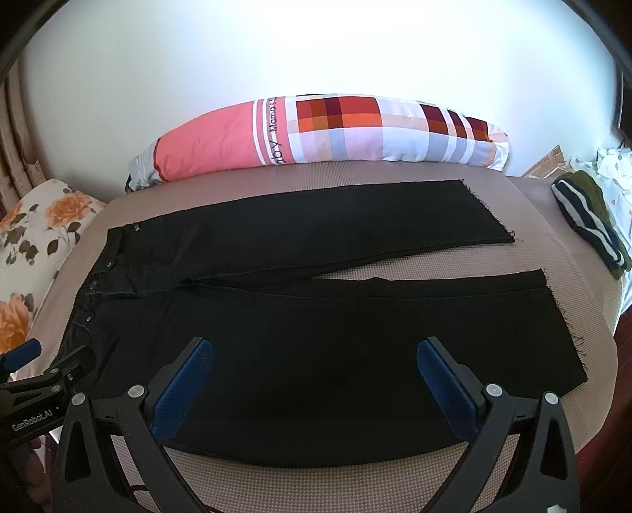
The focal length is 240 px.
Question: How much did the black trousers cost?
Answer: The photo can't show what the trousers cost.

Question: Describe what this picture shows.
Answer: A pair of black trousers lies sideways on a beige padded surface in front of a white wall, with gripper jaws with blue pads reaching in from the bottom.

Question: Tell me how far into the scene point (376, 285) sits, measured from the camera.
Answer: 0.282 metres

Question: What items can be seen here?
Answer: There are black trousers, a long pink patterned pillow, a floral pillow or cushion, a dark striped folded cloth, and black grippers with blue pads.

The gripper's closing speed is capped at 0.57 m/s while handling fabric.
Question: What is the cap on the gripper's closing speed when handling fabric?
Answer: The closing speed is capped at 0.57 m/s.

